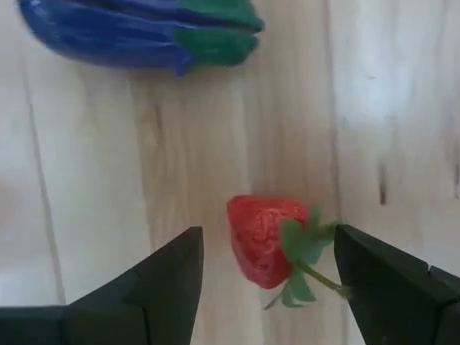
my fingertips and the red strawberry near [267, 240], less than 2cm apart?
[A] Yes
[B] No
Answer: A
